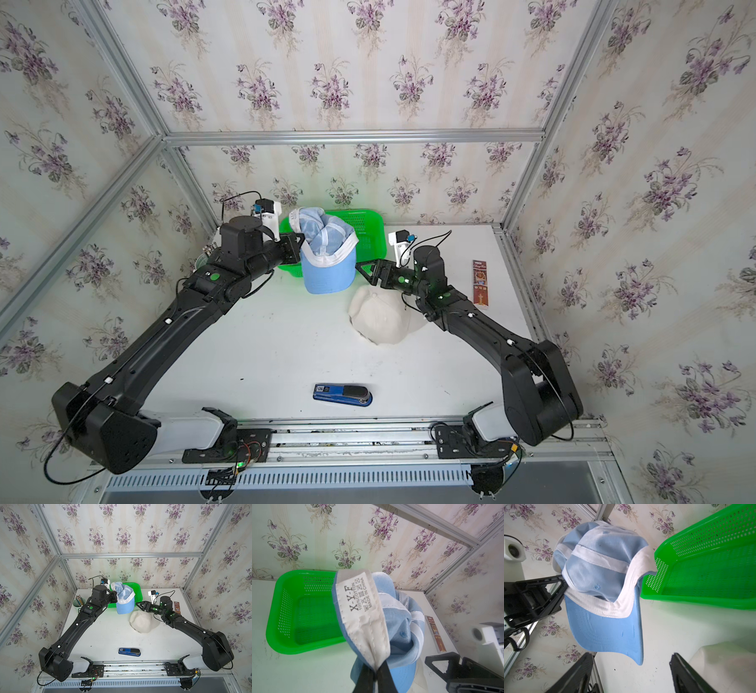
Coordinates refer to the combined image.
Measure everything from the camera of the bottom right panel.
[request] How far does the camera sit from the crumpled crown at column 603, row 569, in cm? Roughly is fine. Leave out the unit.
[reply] 14
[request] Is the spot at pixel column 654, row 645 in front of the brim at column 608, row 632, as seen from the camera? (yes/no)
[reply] no
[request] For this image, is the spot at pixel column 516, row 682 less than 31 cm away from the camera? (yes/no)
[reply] no
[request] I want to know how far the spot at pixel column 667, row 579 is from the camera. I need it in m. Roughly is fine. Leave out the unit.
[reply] 0.48
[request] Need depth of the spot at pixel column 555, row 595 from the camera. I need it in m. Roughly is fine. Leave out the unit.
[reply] 0.19
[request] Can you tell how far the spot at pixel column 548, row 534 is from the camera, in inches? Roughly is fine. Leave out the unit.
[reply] 22
